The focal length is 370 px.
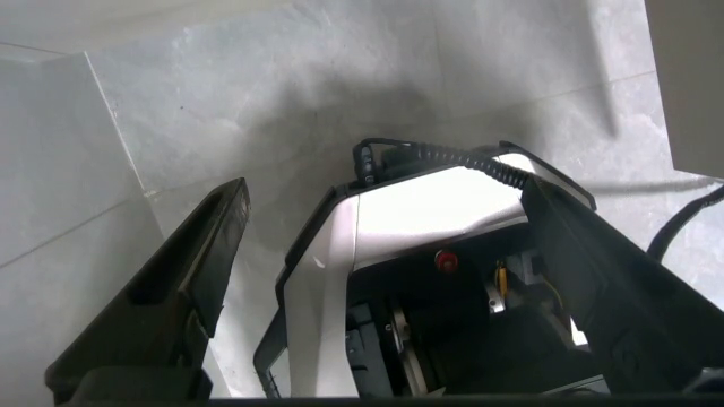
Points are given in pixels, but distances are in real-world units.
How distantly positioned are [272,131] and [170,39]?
0.662 feet

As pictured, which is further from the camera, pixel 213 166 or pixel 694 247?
pixel 694 247

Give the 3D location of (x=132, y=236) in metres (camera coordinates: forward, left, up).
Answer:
(0.577, 0.358, -0.045)

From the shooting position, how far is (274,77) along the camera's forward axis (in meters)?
0.593

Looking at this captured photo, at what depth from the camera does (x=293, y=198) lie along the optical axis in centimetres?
67.2

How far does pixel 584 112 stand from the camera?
0.686 metres

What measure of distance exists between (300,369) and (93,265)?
308mm

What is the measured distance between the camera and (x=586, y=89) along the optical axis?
0.672 metres

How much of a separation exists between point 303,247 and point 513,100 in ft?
1.535

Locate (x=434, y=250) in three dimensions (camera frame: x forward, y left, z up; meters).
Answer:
(0.470, -0.096, -0.054)

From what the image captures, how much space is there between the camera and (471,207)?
451 mm

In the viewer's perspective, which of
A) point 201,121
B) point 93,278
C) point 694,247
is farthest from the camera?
point 694,247

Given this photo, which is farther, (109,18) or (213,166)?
(213,166)

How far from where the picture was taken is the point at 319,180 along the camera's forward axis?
26.12 inches

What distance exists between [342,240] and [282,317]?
0.492ft

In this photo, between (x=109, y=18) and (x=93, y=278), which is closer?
(x=109, y=18)

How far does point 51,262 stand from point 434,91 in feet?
1.944

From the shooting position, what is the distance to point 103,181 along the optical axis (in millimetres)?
534

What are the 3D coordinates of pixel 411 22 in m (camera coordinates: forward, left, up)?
(0.595, -0.084, 0.303)

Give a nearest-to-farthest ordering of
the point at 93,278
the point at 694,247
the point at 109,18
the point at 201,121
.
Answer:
the point at 109,18, the point at 93,278, the point at 201,121, the point at 694,247

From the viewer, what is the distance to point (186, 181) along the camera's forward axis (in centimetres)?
63.1

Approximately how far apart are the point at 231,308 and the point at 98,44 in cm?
50.5

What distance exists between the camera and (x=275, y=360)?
52.2 centimetres
